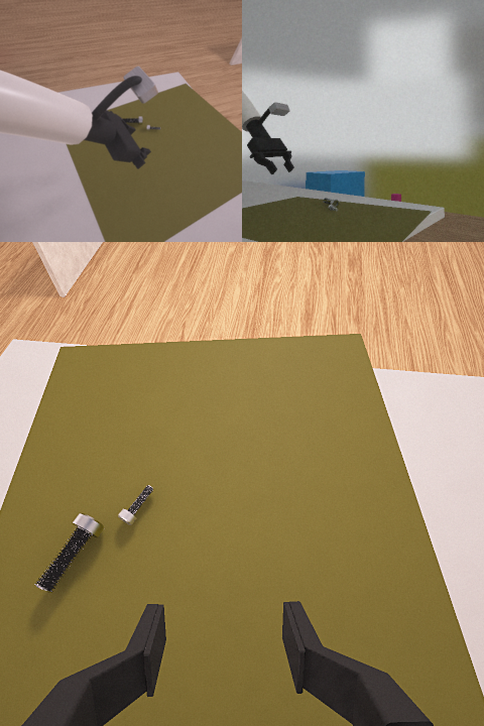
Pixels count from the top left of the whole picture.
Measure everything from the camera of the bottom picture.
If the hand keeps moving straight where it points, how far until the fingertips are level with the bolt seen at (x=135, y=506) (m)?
The bolt seen at (x=135, y=506) is 0.146 metres ahead.
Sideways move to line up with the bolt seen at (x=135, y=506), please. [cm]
For the bolt seen at (x=135, y=506): 7.9 centimetres left.
